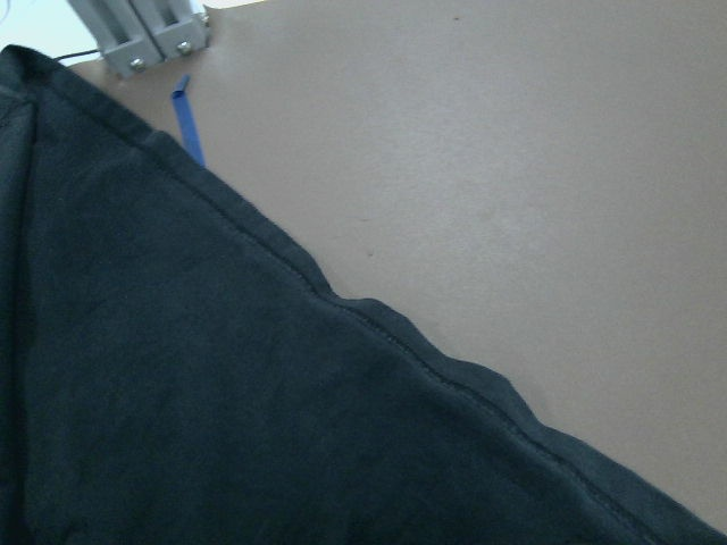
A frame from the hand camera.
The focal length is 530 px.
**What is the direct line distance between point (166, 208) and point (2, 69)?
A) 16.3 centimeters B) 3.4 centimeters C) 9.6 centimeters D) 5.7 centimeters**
A)

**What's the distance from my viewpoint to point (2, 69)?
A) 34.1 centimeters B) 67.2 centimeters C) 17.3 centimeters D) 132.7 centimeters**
A)

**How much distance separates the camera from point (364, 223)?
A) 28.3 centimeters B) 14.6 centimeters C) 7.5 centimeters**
A)

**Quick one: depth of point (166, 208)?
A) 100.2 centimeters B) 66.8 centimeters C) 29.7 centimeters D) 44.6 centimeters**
C)

